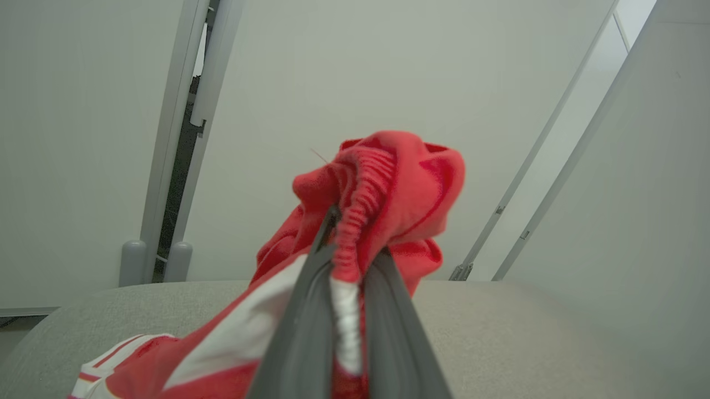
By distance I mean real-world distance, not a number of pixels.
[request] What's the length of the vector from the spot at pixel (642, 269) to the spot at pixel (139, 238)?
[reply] 1.088 meters
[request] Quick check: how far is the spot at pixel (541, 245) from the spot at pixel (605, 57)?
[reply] 0.603 meters
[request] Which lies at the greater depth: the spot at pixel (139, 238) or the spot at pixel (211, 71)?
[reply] the spot at pixel (139, 238)
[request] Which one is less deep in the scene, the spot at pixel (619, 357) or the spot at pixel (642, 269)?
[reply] the spot at pixel (619, 357)
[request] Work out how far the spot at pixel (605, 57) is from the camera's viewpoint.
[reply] 0.775 meters
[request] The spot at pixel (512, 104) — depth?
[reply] 0.803 meters
